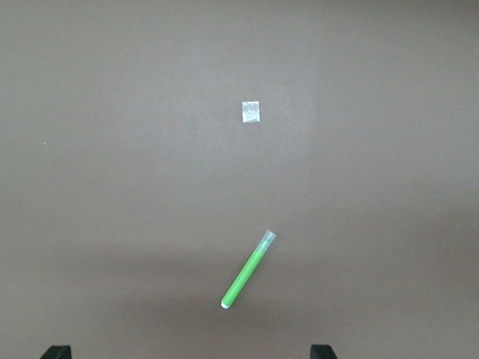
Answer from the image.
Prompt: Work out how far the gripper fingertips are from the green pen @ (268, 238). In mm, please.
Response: 435

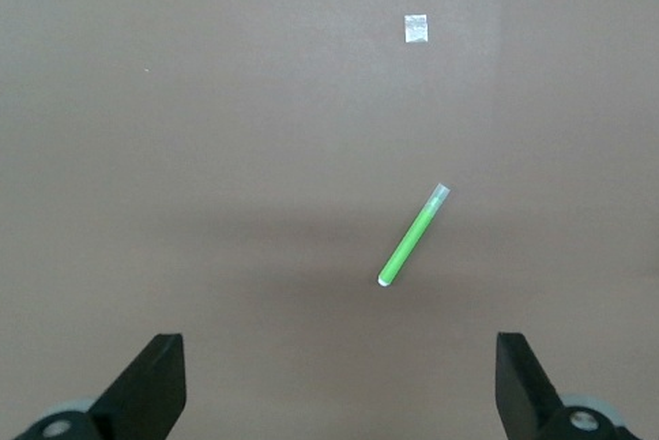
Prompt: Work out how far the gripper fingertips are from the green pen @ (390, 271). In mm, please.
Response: 432

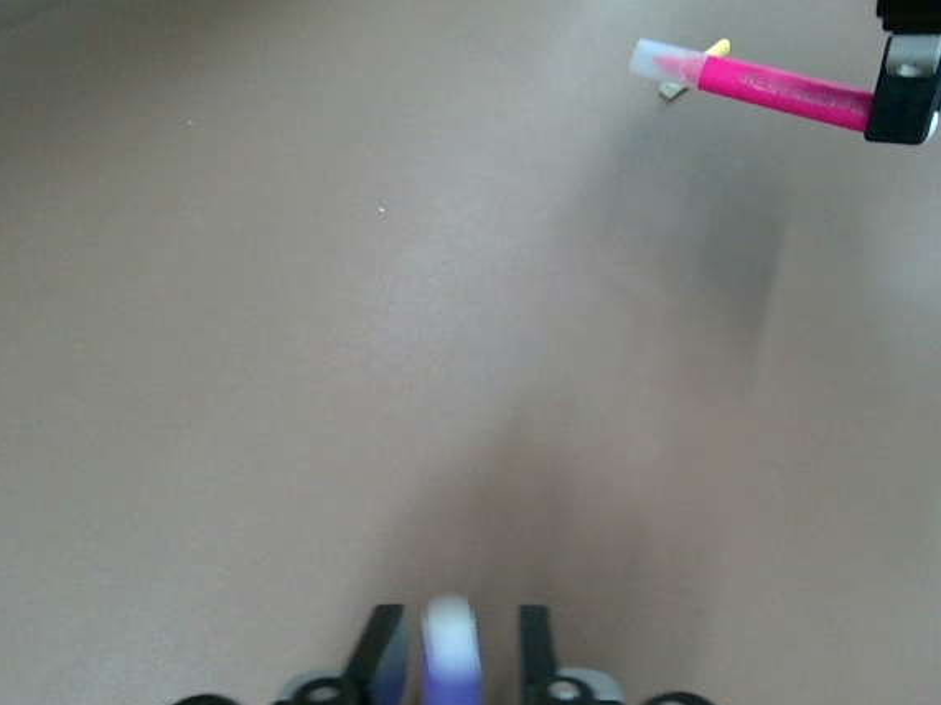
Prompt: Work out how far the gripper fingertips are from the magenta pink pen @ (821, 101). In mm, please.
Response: 316

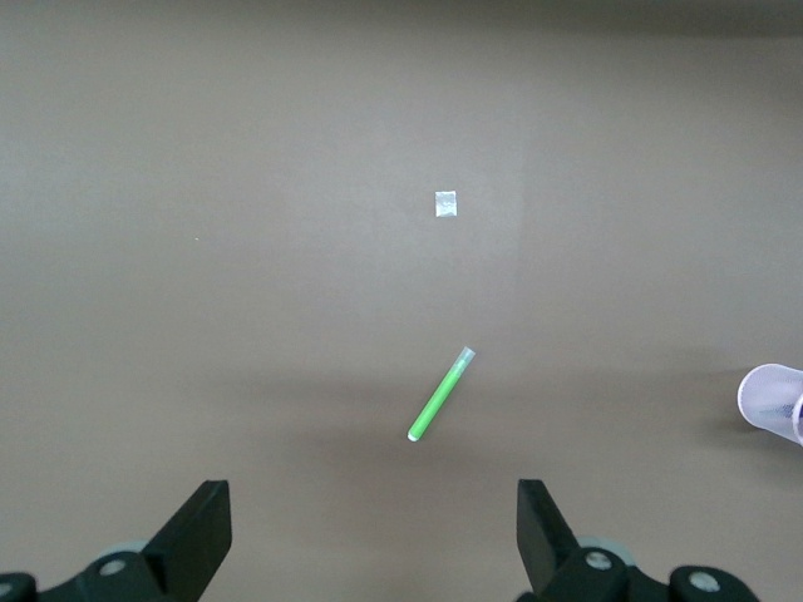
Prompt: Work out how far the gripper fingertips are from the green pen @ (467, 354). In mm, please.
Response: 433

